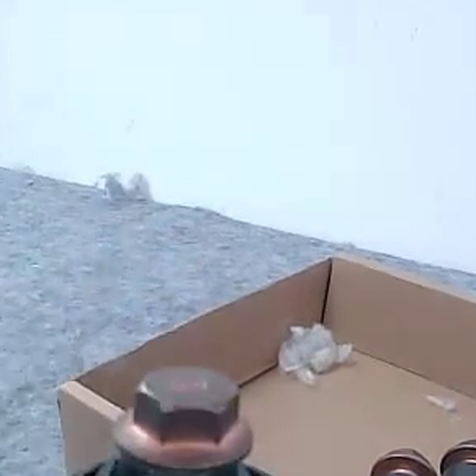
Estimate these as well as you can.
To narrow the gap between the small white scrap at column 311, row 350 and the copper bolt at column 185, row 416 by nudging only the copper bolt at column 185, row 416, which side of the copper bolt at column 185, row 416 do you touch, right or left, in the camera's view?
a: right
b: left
b
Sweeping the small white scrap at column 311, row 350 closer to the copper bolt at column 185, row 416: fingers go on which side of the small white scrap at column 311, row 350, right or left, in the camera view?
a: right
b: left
a
